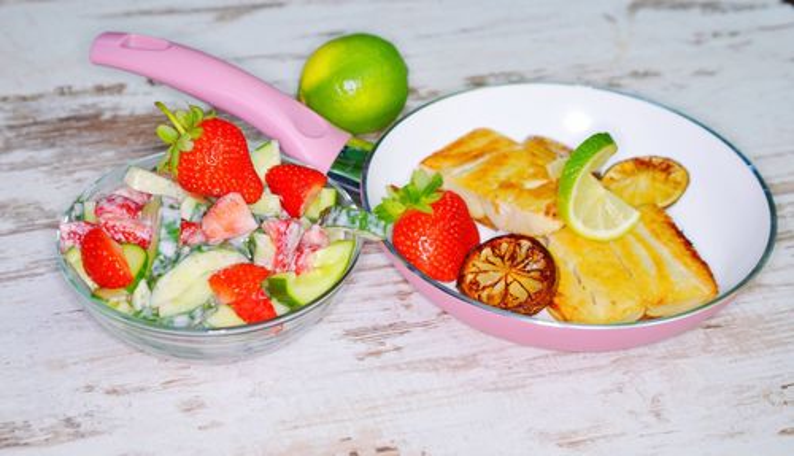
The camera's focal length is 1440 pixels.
Is the width of the fried fish fillet at <629, 274> above 5 cm?
yes
Tell me how long the cucumber slice at <191, 280> is, end to end. Answer in a sentence.
The actual length of the cucumber slice at <191, 280> is close to 4.1 cm.
Before the grasp: does the whole lime fit within a 2.4 cm grip aperture?
no
What size is the pink frying pan along its longest edge? Answer in a sentence.
Measured end to end, the pink frying pan is approximately 36.1 cm.
Of the cucumber slice at <191, 280> and the pink frying pan, which has the smaller depth? Answer in a sentence.
Checking the cucumber slice at <191, 280> against the pink frying pan, the one with less depth is the cucumber slice.
Judging by the image, how wide do you think the cucumber slice at <191, 280> is? Tell me briefly.
The cucumber slice at <191, 280> is approximately 2.0 cm in width.
Edge to edge, how wide is the strawberry at <429, 226>? Answer in a sentence.
The physical width of the strawberry at <429, 226> comes out to 3.8 cm.
Estimate depth: the whole lime. Answer in a sentence.
From the viewpoint of this photo, the whole lime is 76.1 cm away.
